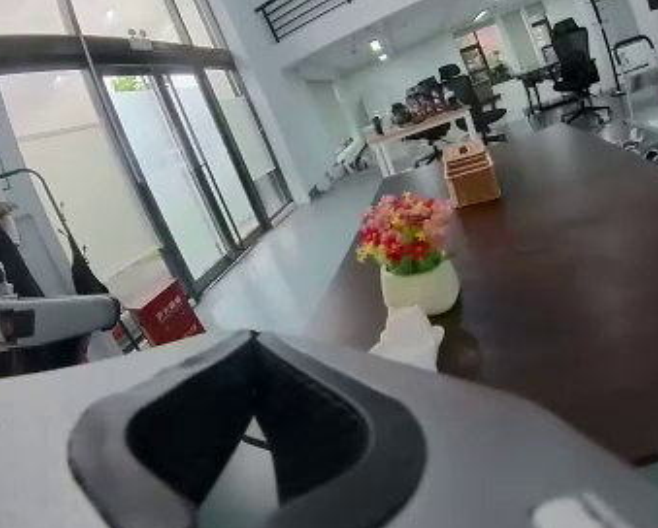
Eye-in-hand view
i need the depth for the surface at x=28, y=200 Approx. 105.8 centimetres.
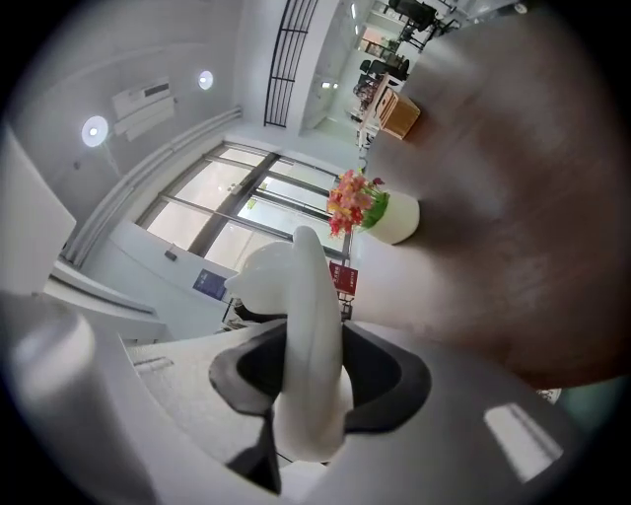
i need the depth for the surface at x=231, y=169 Approx. 310.9 centimetres.
